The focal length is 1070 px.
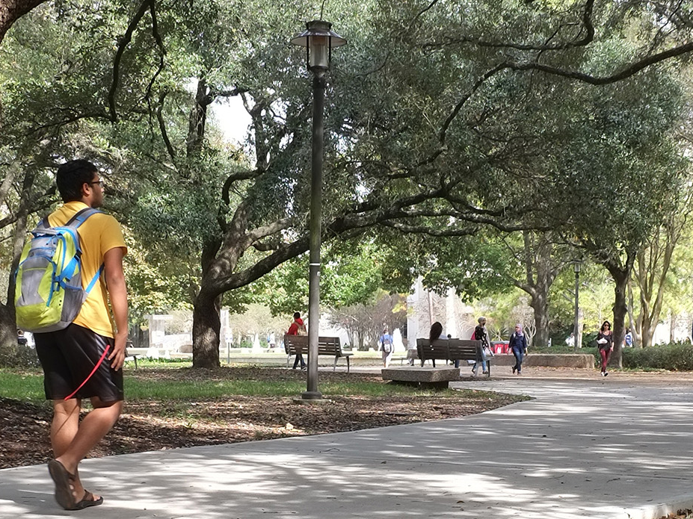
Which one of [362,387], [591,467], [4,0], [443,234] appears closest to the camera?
[591,467]

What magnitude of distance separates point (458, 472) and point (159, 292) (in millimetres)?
41019

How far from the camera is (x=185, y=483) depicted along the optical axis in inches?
235

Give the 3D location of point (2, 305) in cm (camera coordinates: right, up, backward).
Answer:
(-905, -122, -2898)

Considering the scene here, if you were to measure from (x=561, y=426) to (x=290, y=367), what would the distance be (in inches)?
733

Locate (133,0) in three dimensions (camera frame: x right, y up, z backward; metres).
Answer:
(-2.97, 3.63, -15.21)

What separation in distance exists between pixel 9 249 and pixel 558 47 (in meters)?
33.5

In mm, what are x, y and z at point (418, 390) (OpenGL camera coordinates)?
(1065, -1935, -15838)

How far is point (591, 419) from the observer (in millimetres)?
10673

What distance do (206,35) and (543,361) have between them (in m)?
20.2

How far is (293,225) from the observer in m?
21.9

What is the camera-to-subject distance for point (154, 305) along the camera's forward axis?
48346 millimetres

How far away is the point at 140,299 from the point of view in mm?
46799

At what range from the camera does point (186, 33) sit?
15931 mm

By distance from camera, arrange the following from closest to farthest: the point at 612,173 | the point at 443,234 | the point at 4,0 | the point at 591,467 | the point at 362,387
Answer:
the point at 591,467, the point at 4,0, the point at 362,387, the point at 612,173, the point at 443,234

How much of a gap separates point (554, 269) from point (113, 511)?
38.9m

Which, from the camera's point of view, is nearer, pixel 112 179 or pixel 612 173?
pixel 612 173

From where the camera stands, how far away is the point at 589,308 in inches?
2417

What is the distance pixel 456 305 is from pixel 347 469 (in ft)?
205

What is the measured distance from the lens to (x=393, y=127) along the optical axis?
19477 millimetres

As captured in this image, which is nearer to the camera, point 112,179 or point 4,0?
point 4,0

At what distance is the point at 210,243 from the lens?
24.5 meters
